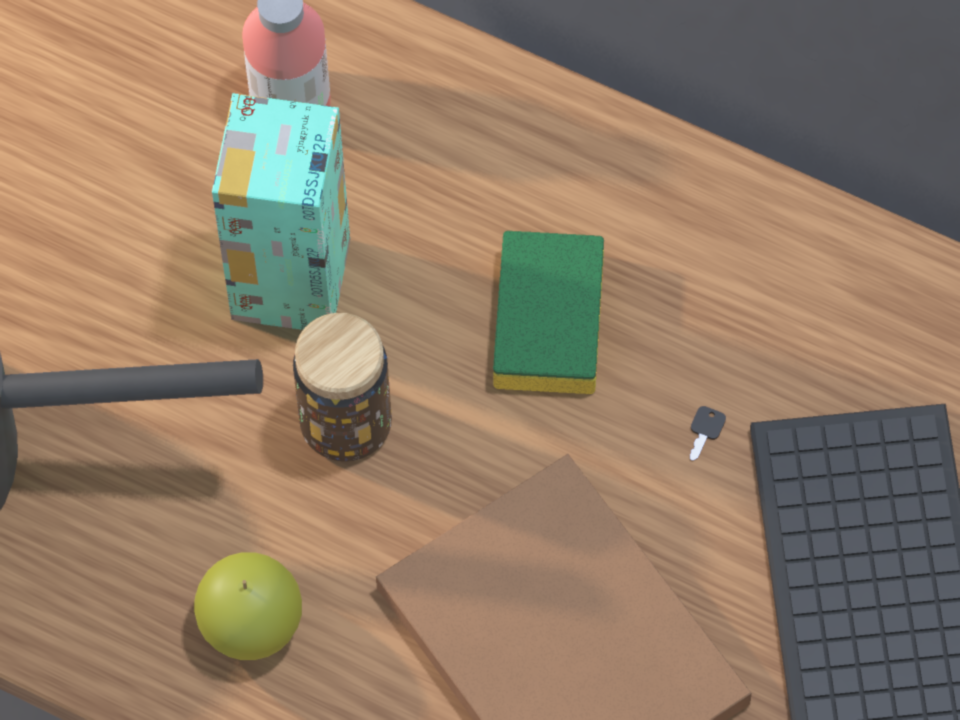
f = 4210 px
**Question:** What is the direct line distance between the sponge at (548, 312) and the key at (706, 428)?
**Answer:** About 0.4ft.

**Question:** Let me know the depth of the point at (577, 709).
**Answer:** About 8.8ft.

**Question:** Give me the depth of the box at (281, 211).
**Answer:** About 8.7ft.

